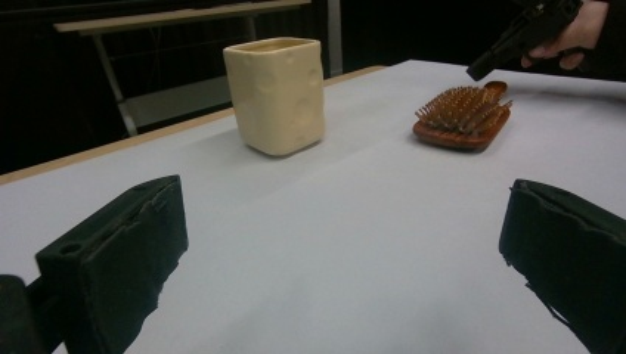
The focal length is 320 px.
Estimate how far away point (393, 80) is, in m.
0.596
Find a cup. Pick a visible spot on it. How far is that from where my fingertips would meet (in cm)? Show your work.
Where the fingertips would meet: pixel (340, 198), depth ≈ 11.4 cm
Cup: pixel (275, 74), depth ≈ 30.3 cm
Forward = object depth - fingertip depth = 30.3 - 11.4 = 18.9 cm
Right of the fingertips ≈ -4.5 cm
Down from the fingertips ≈ -10.5 cm
Straight-line distance = √(forward² + right² + down²) = √(18.9² + (-4.5)² + (-10.5)²) = 22.1 cm
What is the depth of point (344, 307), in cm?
18.3
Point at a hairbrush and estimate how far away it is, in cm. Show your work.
Pixel: (464, 115)
Edge pixels: (417, 115), (508, 115)
Size in the image = 508 - 417 = 91 px
True size ≈ 10.6 cm
Depth = focal length · true size / size in the image = 320 · 10.6 / 91 = 37.3 cm
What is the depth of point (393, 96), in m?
0.516
